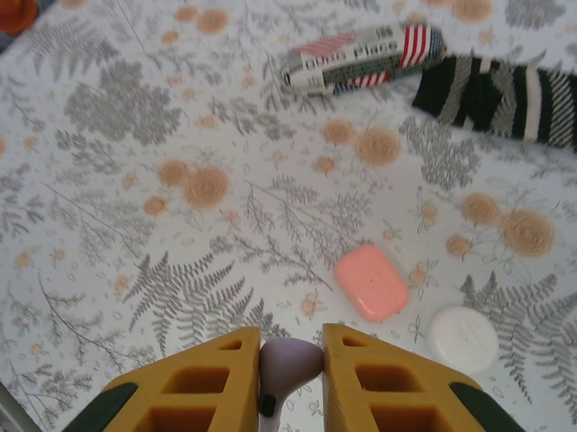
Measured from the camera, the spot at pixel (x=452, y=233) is 30.5 cm away.
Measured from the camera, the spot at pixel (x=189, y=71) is 41.0 cm away.
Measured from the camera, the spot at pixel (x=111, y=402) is 5.9 cm away.
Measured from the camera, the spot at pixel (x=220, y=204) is 34.8 cm away.
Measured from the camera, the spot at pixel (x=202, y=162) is 36.7 cm away.
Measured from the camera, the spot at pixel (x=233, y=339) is 8.3 cm away.
